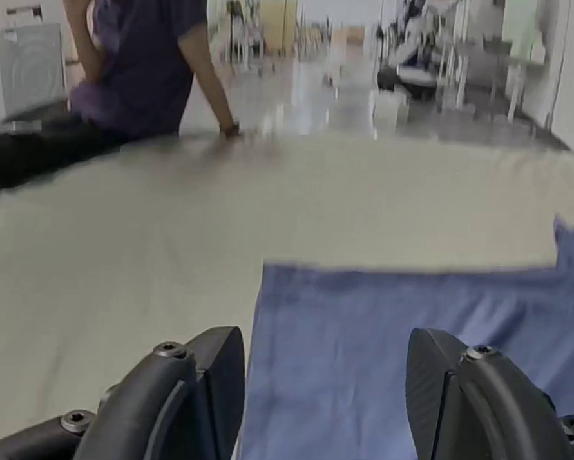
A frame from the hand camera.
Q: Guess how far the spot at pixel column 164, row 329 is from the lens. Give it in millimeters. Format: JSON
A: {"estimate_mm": 465}
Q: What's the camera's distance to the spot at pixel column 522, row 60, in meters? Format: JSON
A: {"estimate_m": 3.273}
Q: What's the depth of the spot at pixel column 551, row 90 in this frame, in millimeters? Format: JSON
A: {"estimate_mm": 2951}
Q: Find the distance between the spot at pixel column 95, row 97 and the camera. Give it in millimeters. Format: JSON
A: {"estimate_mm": 969}
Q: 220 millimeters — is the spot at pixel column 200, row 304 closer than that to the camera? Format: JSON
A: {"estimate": false}
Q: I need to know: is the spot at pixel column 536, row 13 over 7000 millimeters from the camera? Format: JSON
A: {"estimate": false}
